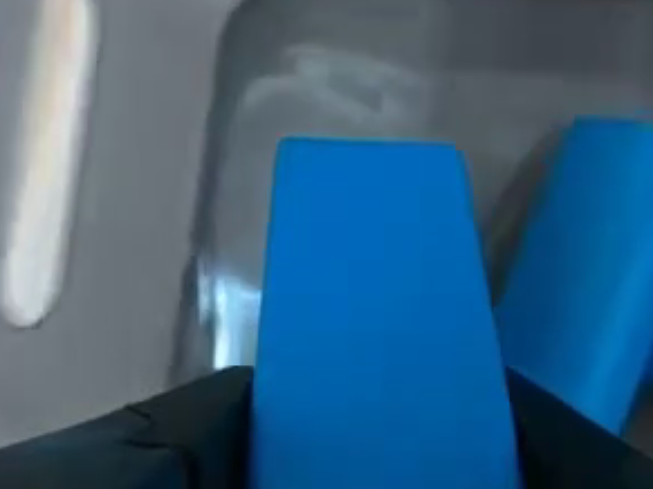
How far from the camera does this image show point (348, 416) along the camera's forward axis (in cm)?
8.0

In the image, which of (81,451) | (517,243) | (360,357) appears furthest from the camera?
(517,243)

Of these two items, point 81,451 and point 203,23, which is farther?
point 203,23

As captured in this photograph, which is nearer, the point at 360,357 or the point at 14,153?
the point at 360,357

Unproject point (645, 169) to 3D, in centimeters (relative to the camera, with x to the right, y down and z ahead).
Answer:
(6.1, -1.4, 14.3)

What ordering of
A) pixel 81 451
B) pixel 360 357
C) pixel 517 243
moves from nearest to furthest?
pixel 81 451, pixel 360 357, pixel 517 243

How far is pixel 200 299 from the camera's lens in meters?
0.169

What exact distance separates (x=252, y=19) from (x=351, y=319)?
10.9cm

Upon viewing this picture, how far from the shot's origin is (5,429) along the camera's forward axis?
17.2 cm

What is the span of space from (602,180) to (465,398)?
8.0 cm

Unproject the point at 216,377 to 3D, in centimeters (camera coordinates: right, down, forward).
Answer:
(-1.5, 1.9, 10.0)

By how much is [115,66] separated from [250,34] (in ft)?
0.113

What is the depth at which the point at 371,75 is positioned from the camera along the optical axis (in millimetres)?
171

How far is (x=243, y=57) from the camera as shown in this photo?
17.4cm

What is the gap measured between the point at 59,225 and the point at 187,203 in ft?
0.108

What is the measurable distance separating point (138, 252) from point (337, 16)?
7.3cm

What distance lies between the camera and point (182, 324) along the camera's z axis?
169 mm

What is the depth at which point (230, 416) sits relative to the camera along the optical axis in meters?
0.084

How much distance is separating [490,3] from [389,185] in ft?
0.279

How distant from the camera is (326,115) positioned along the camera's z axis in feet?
0.562

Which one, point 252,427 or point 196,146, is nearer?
point 252,427

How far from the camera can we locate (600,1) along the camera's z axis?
0.552 feet

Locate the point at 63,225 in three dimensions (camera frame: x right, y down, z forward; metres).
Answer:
(-0.065, -0.005, 0.175)
